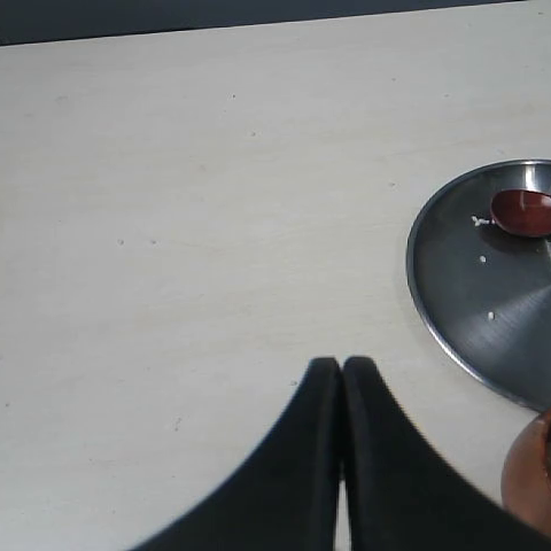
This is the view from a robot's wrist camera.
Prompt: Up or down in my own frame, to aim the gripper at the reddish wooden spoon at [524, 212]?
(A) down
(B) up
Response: (A)

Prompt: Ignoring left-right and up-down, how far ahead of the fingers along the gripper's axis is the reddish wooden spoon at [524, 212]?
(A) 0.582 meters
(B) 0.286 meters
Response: (B)

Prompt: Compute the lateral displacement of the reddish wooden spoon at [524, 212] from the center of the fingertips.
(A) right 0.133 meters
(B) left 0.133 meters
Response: (A)

